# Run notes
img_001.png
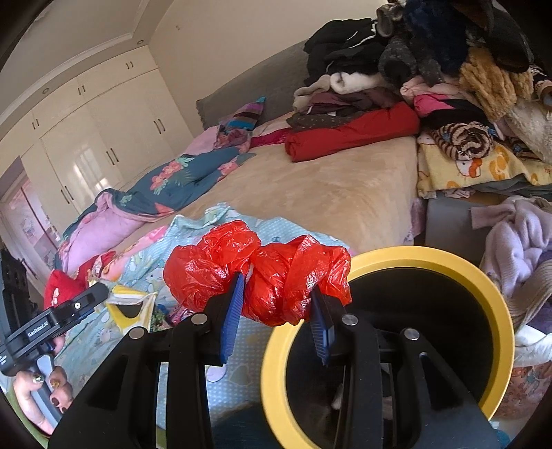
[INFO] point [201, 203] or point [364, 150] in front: point [364, 150]
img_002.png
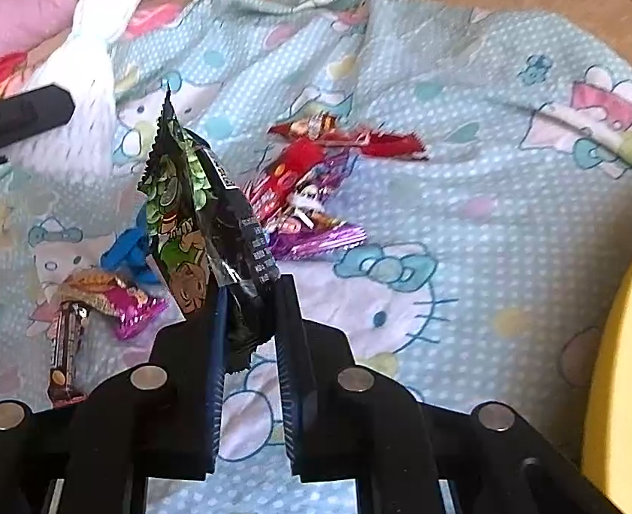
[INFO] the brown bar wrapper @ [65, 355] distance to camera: 22.6cm
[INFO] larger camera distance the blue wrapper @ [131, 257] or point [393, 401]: the blue wrapper @ [131, 257]
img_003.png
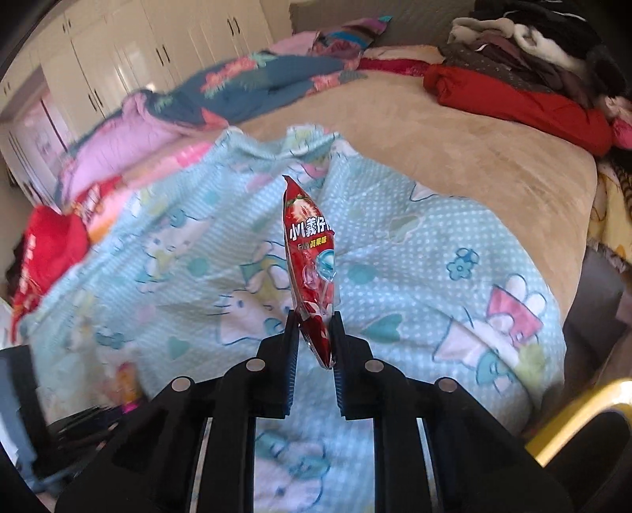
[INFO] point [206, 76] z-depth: 64.5cm
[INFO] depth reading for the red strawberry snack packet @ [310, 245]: 11.9cm
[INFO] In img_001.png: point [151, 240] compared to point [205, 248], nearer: point [205, 248]
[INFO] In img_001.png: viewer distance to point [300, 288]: 9.9cm
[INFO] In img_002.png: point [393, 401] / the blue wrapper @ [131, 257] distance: 21.1cm
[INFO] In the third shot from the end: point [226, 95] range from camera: 170.8cm
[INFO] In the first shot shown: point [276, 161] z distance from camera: 88.0cm
